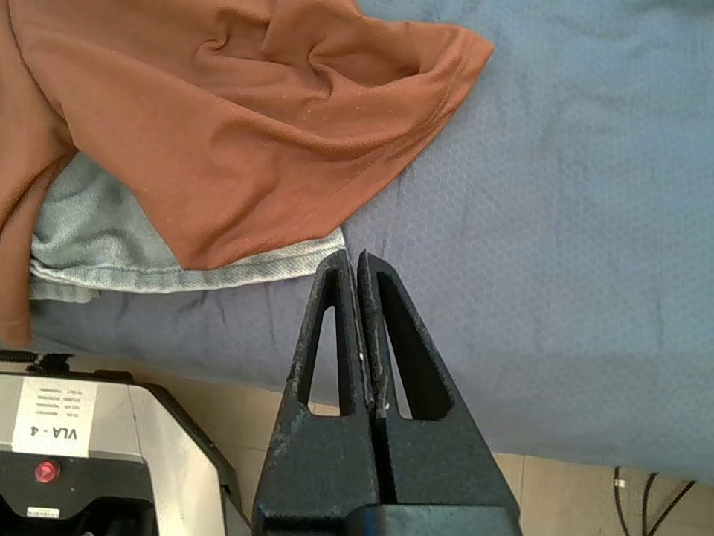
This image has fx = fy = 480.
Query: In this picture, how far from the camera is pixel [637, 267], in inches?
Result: Its depth is about 15.2 inches.
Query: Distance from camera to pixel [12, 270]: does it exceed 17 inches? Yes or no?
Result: No.
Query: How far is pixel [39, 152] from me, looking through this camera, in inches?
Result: Depth: 12.1 inches.
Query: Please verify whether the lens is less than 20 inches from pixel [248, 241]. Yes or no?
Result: Yes.
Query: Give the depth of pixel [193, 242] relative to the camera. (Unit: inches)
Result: It's 12.6 inches away.
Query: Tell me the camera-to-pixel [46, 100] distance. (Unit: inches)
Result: Pixel [46, 100] sits about 12.0 inches away.
